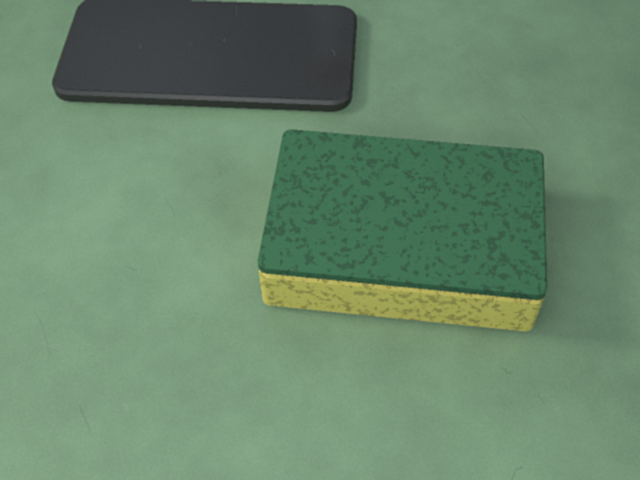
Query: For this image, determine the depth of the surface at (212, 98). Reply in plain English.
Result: Along the camera's viewing axis, the surface at (212, 98) is 43.2cm out.
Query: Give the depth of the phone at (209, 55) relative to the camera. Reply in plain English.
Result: In this image, the depth of the phone at (209, 55) is roughly 44.8cm.
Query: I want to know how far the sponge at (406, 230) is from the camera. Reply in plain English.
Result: From the look of it, the sponge at (406, 230) is 35.3cm from the camera.
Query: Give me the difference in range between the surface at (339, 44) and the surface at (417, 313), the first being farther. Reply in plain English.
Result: From the viewpoint, the surface at (339, 44) is farther than the surface at (417, 313) by approximately 9.2cm.
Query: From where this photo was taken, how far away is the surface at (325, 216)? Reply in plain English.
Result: Measured from the camera, the surface at (325, 216) is 35.8cm away.
